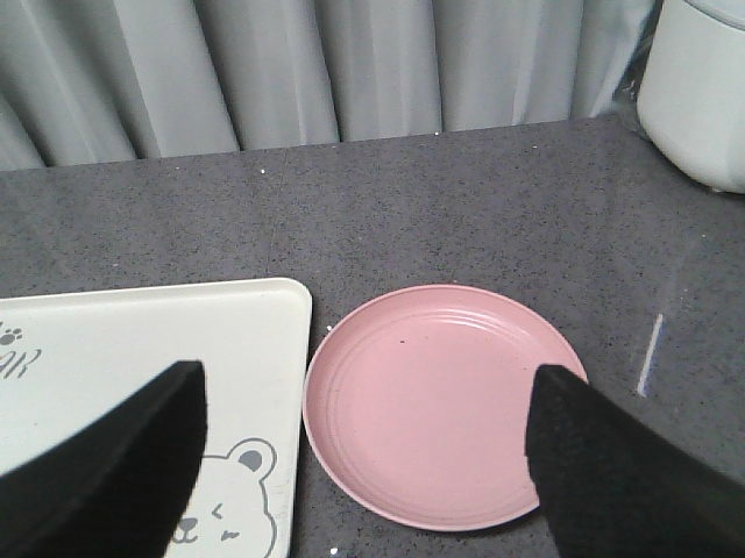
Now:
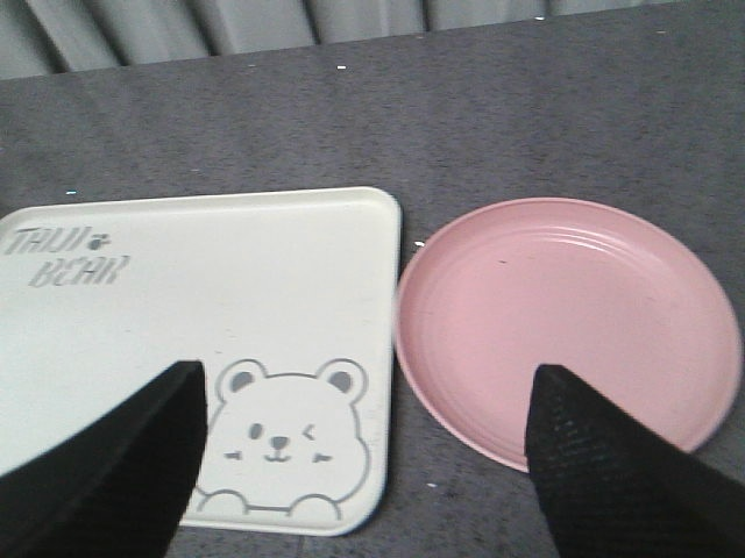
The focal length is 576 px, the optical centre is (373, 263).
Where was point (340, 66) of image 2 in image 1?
[261, 170]
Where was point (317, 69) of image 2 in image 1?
[240, 172]
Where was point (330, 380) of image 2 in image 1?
[240, 460]
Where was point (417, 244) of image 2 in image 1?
[326, 328]
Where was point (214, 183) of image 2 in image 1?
[135, 275]
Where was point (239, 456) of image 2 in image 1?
hidden
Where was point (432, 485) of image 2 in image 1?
[334, 551]
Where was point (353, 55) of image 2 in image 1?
[273, 160]
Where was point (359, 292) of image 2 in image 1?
[271, 374]
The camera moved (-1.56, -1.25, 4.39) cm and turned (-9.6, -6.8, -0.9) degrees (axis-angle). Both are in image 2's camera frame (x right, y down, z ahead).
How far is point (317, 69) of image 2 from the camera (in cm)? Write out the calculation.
Same point in image 1: (240, 172)
Lens distortion: small
Without the rotation = (240, 172) rotated by (9.6, 6.8, 0.9) degrees = (309, 71)
Shift in x = 309 - 317 = -8 px, too small to triangulate
Estimated depth: about 63.9 cm
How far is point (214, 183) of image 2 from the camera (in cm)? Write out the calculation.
Same point in image 1: (135, 275)
Lens distortion: small
Without the rotation = (135, 275) rotated by (9.6, 6.8, 0.9) degrees = (210, 176)
Shift in y = 176 - 183 = -7 px, too small to triangulate
Estimated depth: about 54.2 cm
